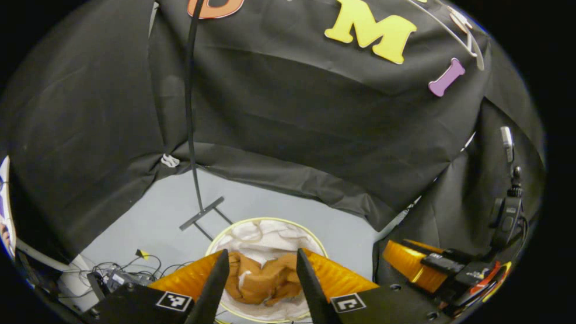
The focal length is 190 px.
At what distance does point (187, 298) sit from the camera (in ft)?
0.19

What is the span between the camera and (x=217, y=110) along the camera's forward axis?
0.80m

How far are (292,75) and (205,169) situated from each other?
888 millimetres

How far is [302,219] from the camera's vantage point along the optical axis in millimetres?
1105

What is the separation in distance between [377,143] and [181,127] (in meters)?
0.99

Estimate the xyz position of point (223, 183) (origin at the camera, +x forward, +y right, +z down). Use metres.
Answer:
(1.153, -0.420, 0.158)

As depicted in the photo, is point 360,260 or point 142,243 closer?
point 142,243

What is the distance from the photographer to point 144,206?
895 millimetres

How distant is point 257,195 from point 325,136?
2.018ft

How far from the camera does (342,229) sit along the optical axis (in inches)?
43.63

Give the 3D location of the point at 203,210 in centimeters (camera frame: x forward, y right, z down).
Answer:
(97.3, -49.0, 31.9)

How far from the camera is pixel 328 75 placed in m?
0.62

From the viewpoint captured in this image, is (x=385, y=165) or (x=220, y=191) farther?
(x=220, y=191)

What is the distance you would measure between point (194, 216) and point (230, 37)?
1.05 meters

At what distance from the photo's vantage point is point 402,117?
67.0cm

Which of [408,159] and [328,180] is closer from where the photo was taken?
[408,159]

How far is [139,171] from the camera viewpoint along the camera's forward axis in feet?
2.91

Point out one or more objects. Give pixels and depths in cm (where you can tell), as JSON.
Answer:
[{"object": "small box", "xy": [119, 277]}, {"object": "black rack pole", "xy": [189, 105], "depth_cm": 42.0}, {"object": "foot bar", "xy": [201, 213], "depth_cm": 96.3}, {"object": "round hamper", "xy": [269, 219]}, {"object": "brown garment", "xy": [259, 283]}]
